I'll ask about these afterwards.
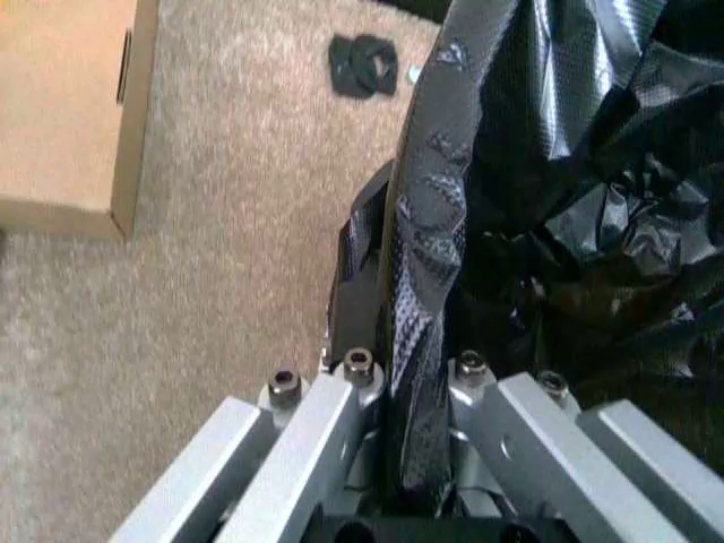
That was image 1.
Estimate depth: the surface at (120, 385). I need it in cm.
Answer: About 29 centimetres
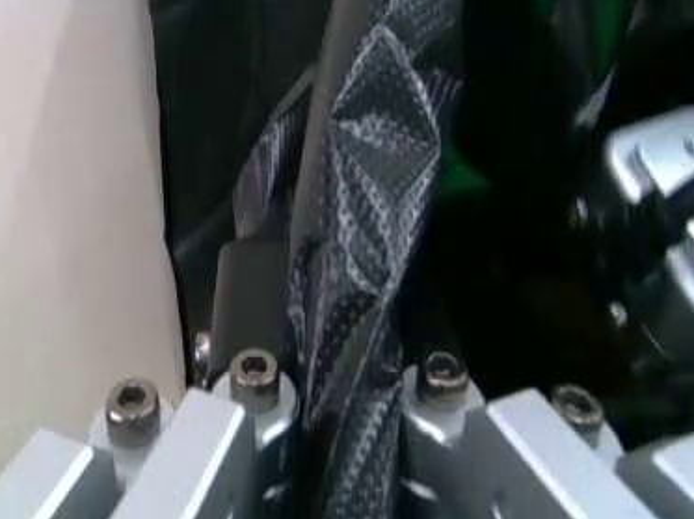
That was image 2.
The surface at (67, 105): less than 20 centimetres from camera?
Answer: No
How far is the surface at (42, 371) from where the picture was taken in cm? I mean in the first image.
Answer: About 27 centimetres
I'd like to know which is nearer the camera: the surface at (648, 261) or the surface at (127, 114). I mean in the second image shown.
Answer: The surface at (648, 261)
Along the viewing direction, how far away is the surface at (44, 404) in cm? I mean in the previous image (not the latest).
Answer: About 27 centimetres
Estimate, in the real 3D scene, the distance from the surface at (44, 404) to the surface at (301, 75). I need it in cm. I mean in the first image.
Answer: About 31 centimetres
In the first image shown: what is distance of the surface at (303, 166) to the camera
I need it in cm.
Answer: About 38 centimetres
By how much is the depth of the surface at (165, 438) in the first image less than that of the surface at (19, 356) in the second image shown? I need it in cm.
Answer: 8 centimetres
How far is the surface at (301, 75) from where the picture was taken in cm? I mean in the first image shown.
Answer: About 39 centimetres
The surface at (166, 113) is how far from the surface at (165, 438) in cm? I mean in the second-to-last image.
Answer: About 22 centimetres
